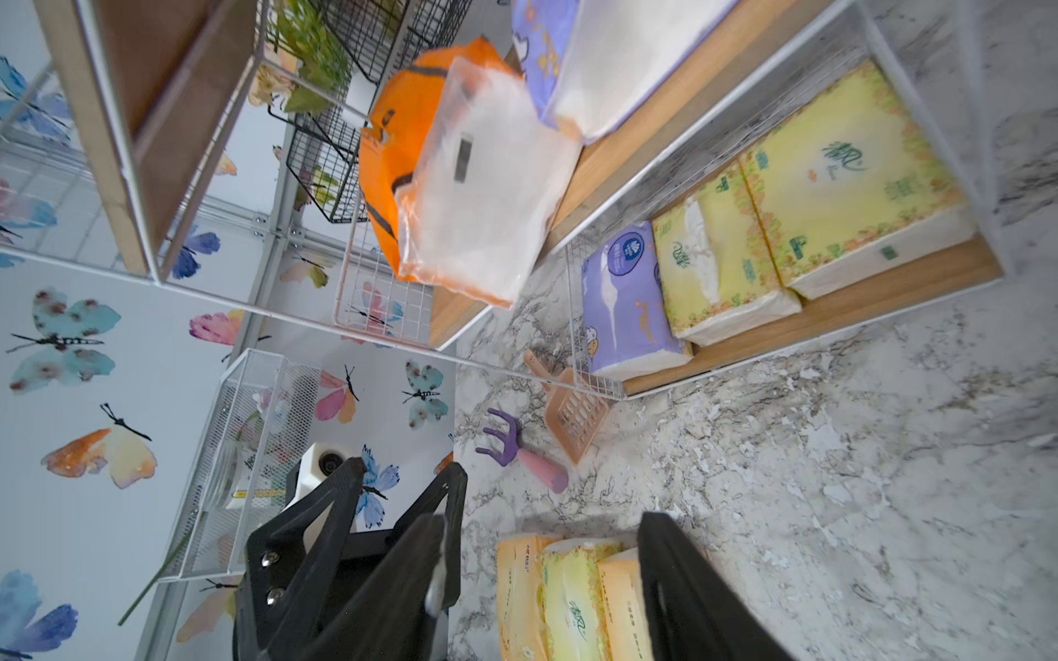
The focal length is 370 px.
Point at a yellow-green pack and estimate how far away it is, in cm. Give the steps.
Location: (857, 198)
Endpoints: (818, 96), (885, 269)
Size in pixels = √((885 − 818)² + (269 − 96)²) = 186 px
Real size ≈ 12.6 cm
Depth = focal length × real size / size in pixels = 370 × 12.6 / 186 = 25.1 cm
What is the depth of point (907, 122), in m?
0.23
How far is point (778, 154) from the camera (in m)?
0.28
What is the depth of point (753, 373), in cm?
32.8
